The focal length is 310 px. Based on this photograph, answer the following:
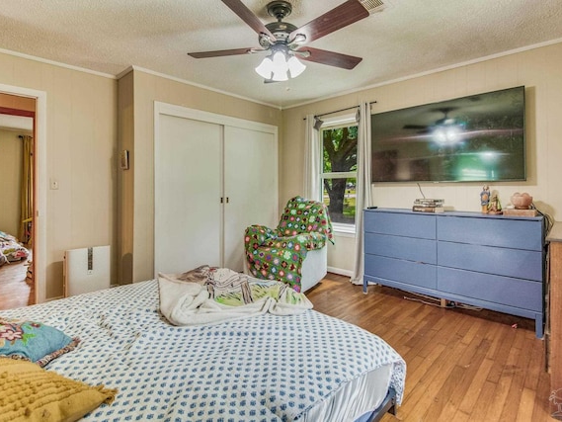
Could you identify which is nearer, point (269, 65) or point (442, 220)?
point (269, 65)

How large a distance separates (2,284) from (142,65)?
3255mm

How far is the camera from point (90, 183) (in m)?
3.43

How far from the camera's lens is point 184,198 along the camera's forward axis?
12.2 ft

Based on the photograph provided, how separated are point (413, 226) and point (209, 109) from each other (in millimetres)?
2773

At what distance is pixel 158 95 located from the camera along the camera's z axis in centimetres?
348

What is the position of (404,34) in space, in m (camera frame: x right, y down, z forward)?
(1.01, -1.44, 2.52)

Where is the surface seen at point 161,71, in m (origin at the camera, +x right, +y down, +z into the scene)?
(-1.29, -1.51, 3.42)

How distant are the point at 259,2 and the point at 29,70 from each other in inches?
96.1

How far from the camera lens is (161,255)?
139 inches

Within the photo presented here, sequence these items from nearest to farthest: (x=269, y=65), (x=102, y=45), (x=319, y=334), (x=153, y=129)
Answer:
1. (x=319, y=334)
2. (x=269, y=65)
3. (x=102, y=45)
4. (x=153, y=129)

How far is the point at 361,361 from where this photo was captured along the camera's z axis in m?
1.20

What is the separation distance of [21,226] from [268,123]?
5.88 m

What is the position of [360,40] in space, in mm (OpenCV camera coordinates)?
(672, -1446, 2623)

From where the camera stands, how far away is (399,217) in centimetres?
315

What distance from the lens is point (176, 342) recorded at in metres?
1.31

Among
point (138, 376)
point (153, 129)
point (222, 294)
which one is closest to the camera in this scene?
point (138, 376)

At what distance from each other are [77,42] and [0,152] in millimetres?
5242

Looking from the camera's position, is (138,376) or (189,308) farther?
(189,308)

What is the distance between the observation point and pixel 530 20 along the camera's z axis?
2.30 metres

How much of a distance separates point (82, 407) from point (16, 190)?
759 centimetres

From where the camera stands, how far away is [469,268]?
271 centimetres

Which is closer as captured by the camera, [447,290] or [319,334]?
[319,334]
